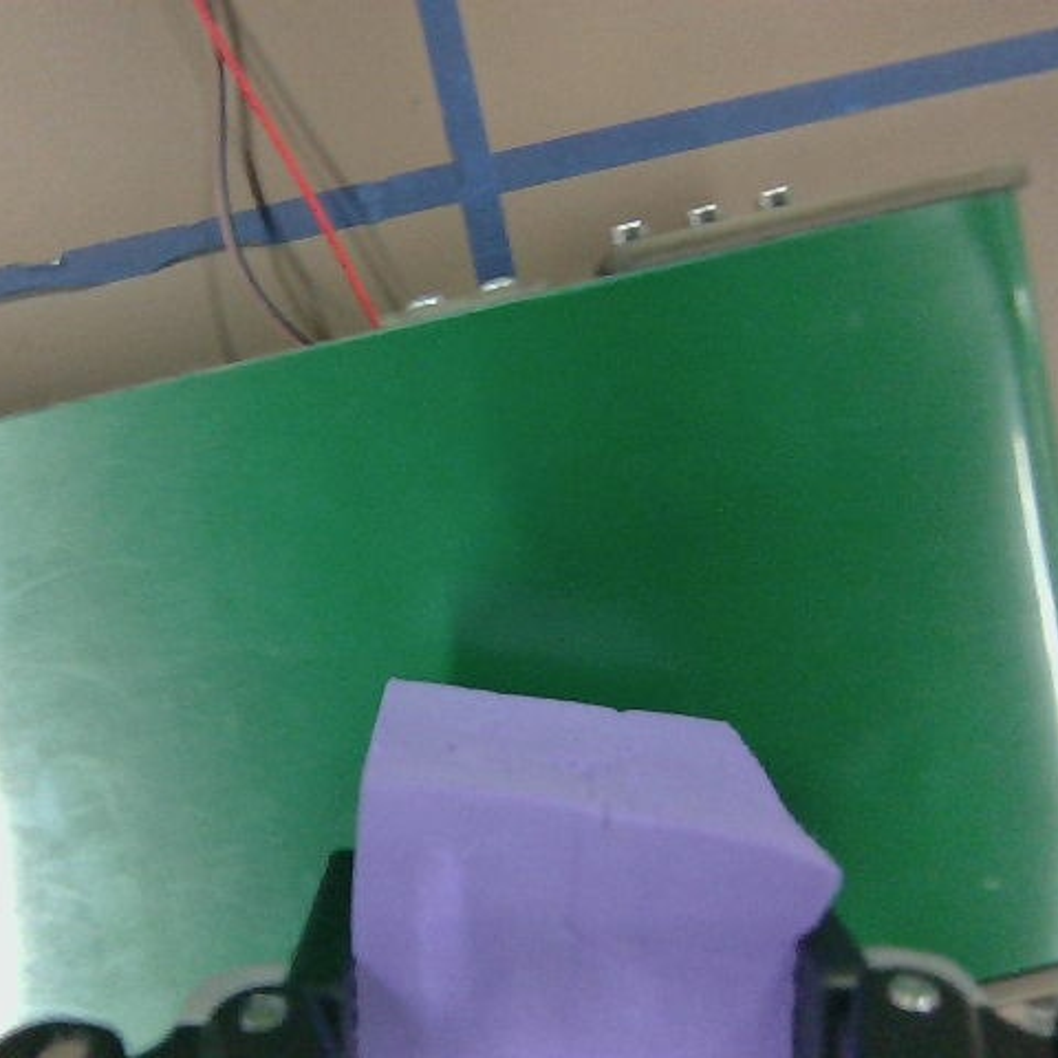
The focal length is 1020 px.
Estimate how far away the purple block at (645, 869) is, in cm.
13.4
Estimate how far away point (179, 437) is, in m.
0.19
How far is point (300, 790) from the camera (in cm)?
19.9
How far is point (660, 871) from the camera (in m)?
0.13
